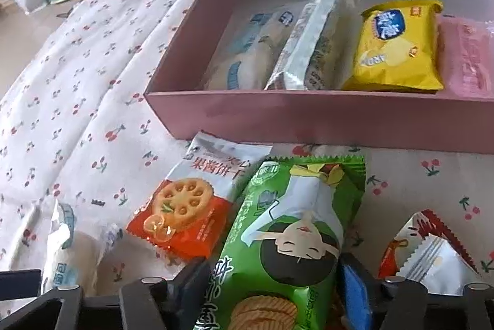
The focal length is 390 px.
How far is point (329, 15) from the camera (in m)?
0.244
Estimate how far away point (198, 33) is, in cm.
26.7
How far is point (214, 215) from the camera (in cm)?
17.8
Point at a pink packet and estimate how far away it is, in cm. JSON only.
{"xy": [463, 38], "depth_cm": 21.6}
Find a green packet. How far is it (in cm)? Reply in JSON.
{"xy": [266, 306], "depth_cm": 11.5}
